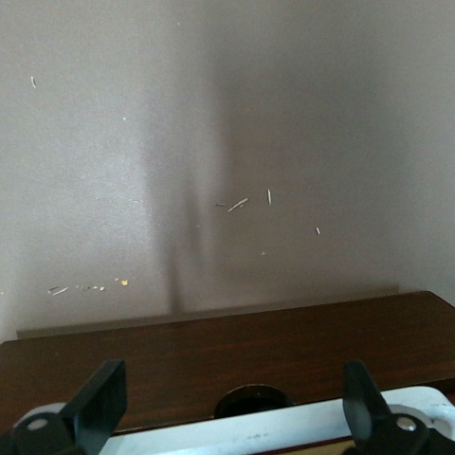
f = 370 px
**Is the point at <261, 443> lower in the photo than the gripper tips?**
Yes.

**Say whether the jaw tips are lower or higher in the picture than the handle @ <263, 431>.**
The jaw tips are higher in the picture.

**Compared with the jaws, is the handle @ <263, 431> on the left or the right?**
The lateral correction needed for the handle @ <263, 431> is to the right.

